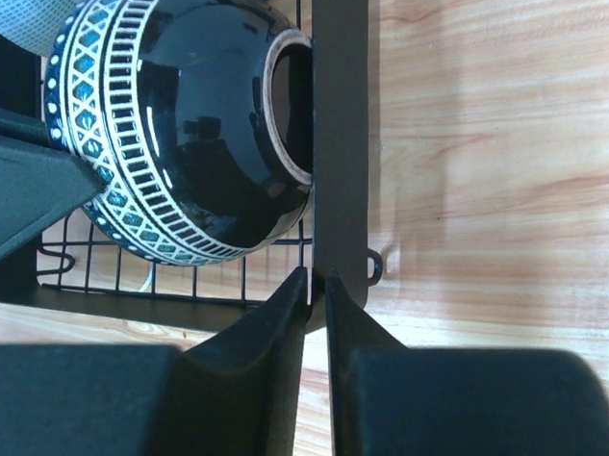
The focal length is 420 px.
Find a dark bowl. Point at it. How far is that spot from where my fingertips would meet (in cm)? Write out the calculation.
Where the fingertips would meet: pixel (316, 277), depth: about 14.9 cm
Dark bowl: pixel (179, 105), depth: about 11.9 cm
Forward = object depth - fingertip depth = 11.9 - 14.9 = -3.0 cm
Right of the fingertips: about -3.8 cm
Down from the fingertips: about -5.3 cm
Distance = sqrt(forward^2 + right^2 + down^2) = sqrt((-3.0)^2 + (-3.8)^2 + (-5.3)^2) = 7.2 cm
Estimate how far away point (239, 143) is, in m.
0.12
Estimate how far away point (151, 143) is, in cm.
11.9
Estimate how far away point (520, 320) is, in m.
0.18
